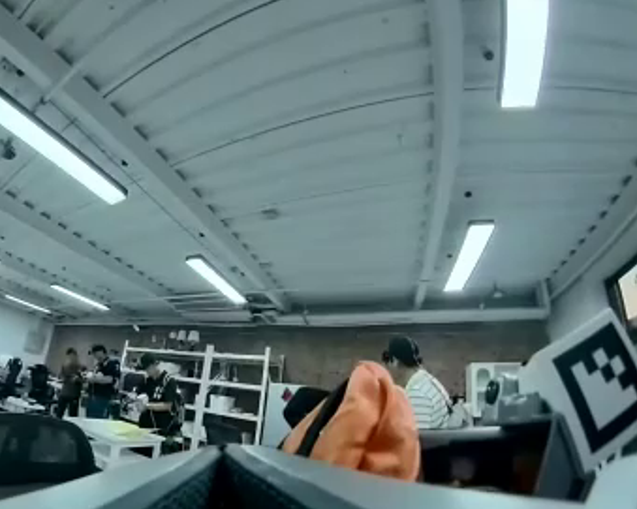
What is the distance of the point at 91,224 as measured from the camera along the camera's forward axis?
256.1 centimetres

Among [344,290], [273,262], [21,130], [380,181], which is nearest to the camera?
[21,130]

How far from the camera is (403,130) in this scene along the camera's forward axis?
6.376 feet

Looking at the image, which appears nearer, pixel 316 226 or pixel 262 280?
pixel 316 226

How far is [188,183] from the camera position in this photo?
7.330ft

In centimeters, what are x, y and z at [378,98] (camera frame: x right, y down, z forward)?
(40.3, -93.8, 174.1)

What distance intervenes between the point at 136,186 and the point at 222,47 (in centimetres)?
147.0

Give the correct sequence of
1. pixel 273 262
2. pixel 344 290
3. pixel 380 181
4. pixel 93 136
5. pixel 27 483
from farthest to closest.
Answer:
1. pixel 344 290
2. pixel 273 262
3. pixel 380 181
4. pixel 93 136
5. pixel 27 483

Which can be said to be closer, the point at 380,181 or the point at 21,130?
the point at 21,130

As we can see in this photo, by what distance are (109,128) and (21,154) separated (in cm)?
118.1

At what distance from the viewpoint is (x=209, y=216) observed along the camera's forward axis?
8.266 ft

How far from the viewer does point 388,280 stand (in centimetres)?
387.1

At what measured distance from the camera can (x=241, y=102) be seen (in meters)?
1.685

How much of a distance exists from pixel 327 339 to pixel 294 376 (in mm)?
761

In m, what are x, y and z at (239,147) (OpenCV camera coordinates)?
(-0.526, -0.790, 1.983)

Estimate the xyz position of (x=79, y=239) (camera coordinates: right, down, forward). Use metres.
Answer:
(-2.927, -0.313, 2.739)

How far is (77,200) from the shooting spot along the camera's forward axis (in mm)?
2189

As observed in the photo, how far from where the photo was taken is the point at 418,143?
203.8cm

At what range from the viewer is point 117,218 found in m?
2.532

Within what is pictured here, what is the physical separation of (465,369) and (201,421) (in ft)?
12.347

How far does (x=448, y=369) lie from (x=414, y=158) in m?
2.949

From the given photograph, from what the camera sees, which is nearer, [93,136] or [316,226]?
[93,136]

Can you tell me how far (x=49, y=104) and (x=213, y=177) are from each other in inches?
54.08
